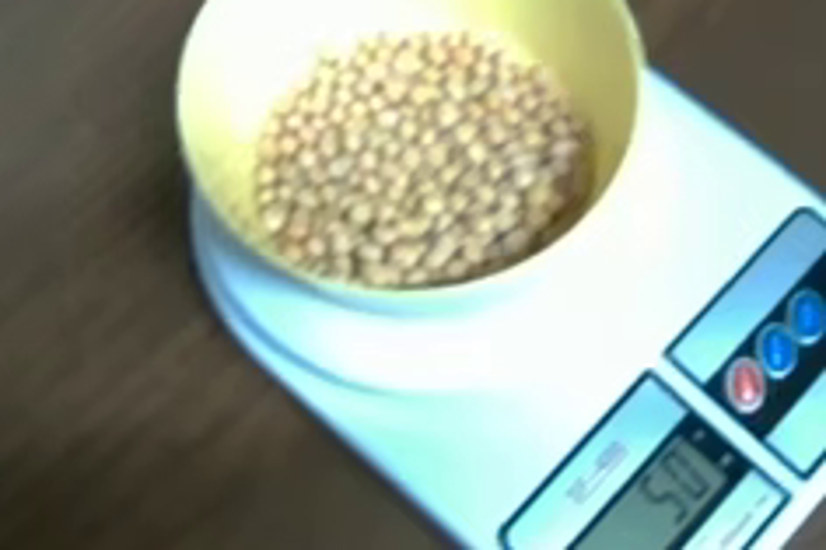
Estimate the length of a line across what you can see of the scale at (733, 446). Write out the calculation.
Actual span ≈ 15.1 cm
Edge pixels: (391, 483), (712, 116)
Apparent span = √((712 - 391)² + (483 - 116)²) = 488 px
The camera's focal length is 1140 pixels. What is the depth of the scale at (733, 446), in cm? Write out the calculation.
Distance = focal length · actual span / apparent span = 1140 · 15.1 / 488 = 35.3 cm
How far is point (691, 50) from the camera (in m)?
0.389
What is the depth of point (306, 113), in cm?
32.5
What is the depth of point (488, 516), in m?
0.315
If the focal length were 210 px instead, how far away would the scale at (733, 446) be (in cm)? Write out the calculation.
Distance = focal length · actual span / apparent span = 210 · 15.1 / 488 = 6.5 cm
